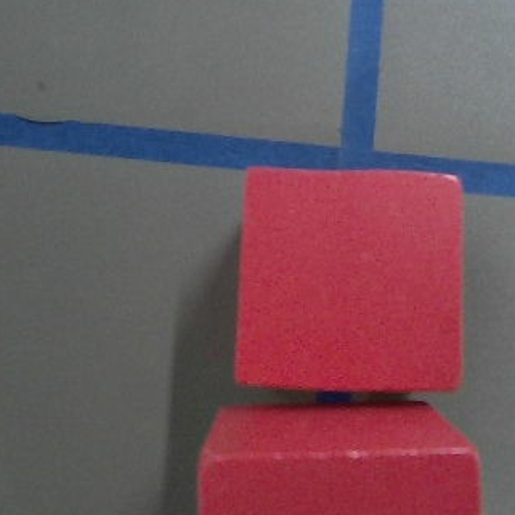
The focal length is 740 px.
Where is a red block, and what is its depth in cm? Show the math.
Position in the image: (348, 252)
Endpoints: (241, 278), (460, 282)
Apparent size = √((460 - 241)² + (282 - 278)²) = 219 px
Physical size ≈ 4.9 cm
Depth = focal length · physical size / apparent size = 740 · 4.9 / 219 = 16.6 cm
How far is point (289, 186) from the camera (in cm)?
17.0
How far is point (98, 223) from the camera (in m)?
0.22
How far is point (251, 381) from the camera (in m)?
0.17
